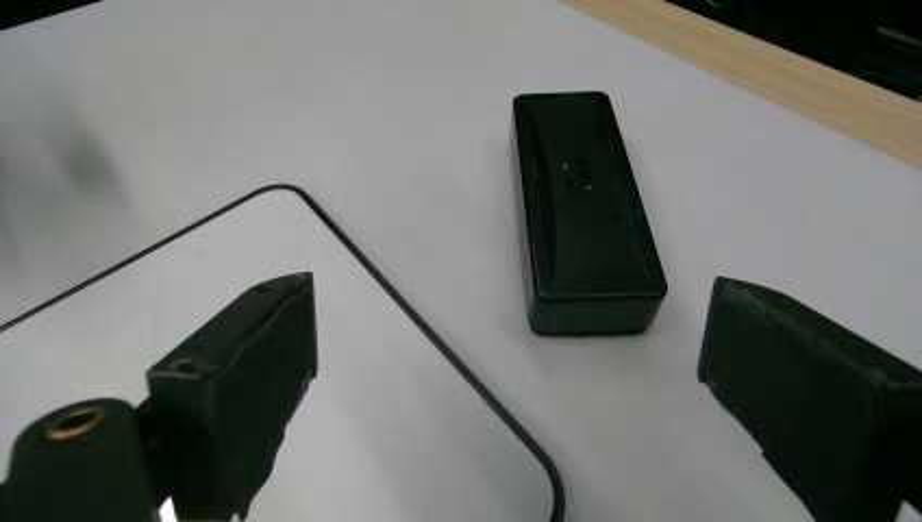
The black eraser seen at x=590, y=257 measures 2 inches across.
